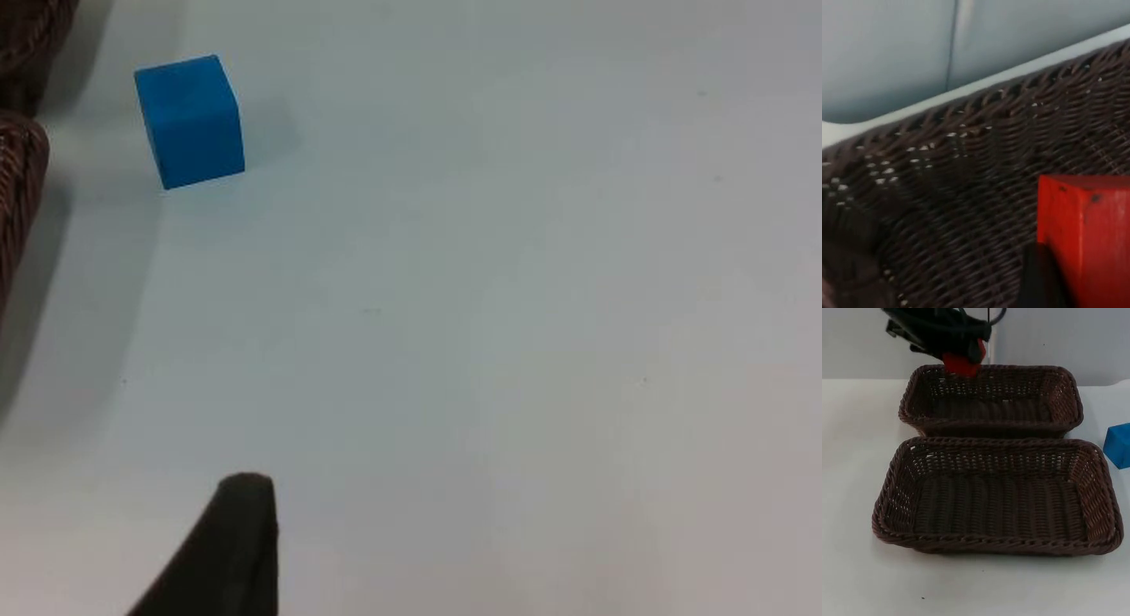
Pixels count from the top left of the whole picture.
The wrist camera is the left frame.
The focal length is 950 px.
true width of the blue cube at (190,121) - 2 inches
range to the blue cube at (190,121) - 20 inches
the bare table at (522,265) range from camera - 20 inches
